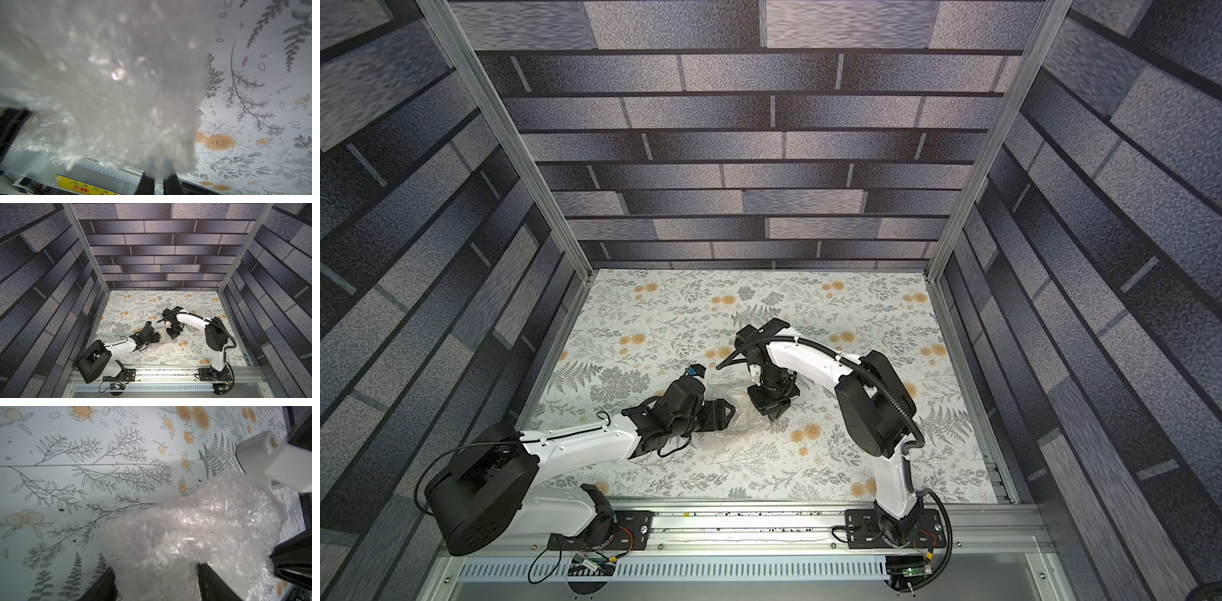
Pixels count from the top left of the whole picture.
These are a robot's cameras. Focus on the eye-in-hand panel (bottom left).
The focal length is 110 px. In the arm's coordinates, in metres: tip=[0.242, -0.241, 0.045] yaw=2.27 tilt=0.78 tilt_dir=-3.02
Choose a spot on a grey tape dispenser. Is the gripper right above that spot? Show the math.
Grey tape dispenser: at (253, 453)
Where the gripper would land: (145, 556)
Error right in the picture: about 0.207 m
Error up in the picture: about 0.156 m
Picture right, in the arm's axes = (cos(yaw), sin(yaw)) = (cos(2.27), sin(2.27)) = (-0.644, 0.765)
Picture up, in the arm's axes = (-sin(yaw), cos(yaw)) = (-0.765, -0.644)
Move = error right * picture right + error up * picture up = 0.207 * (-0.644, 0.765) + 0.156 * (-0.765, -0.644) = (-0.253, 0.058) m
New position = tip + move = (0.242, -0.241) + (-0.253, 0.058) = (-0.011, -0.183) m
Distance to move = sqrt((-0.253)^2 + 0.058^2) = 0.260 m
Lined up (within 0.02 m)? 0.260 >= 0.02, so no
